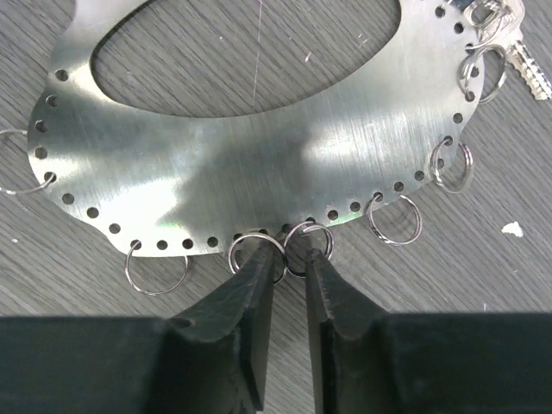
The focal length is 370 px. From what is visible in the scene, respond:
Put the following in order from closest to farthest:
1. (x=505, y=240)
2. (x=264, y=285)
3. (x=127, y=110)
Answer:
(x=264, y=285) < (x=127, y=110) < (x=505, y=240)

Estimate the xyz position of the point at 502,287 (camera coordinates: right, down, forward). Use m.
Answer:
(0.104, 0.037, 0.165)

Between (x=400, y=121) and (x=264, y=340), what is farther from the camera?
(x=400, y=121)

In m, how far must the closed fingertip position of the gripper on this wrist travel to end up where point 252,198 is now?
0.027

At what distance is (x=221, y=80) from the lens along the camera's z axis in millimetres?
142

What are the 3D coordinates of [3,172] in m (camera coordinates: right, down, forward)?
(-0.100, -0.012, 0.141)

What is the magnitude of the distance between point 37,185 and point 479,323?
154 mm

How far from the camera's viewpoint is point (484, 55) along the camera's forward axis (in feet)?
0.489

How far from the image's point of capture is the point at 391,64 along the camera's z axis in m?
0.146

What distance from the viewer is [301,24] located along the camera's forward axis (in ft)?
0.466

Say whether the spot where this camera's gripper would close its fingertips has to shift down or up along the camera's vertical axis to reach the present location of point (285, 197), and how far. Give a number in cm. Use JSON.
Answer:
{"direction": "up", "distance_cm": 2.3}

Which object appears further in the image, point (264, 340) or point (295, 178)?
point (295, 178)

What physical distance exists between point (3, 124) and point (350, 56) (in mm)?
130

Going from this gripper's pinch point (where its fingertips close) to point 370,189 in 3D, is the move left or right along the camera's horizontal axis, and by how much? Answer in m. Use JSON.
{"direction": "right", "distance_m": 0.034}

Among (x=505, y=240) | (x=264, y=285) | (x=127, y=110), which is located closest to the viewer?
(x=264, y=285)

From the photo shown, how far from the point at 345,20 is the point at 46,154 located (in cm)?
12.3

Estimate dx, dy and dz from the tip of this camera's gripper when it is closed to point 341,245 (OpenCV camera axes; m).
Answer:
(0.022, -0.004, 0.006)

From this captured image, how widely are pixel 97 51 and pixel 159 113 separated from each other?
0.098 ft

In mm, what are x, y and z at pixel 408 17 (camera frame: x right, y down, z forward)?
(52, -74, 144)

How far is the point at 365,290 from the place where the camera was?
0.522ft

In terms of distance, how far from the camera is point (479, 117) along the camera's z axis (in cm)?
15.3

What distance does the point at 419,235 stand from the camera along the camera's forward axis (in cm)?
15.8

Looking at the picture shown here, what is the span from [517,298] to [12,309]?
0.215m

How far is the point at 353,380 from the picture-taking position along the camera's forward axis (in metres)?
0.053

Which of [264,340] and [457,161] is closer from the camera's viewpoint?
[264,340]

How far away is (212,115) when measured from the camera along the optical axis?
0.472 ft

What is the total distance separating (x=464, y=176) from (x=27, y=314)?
186 mm
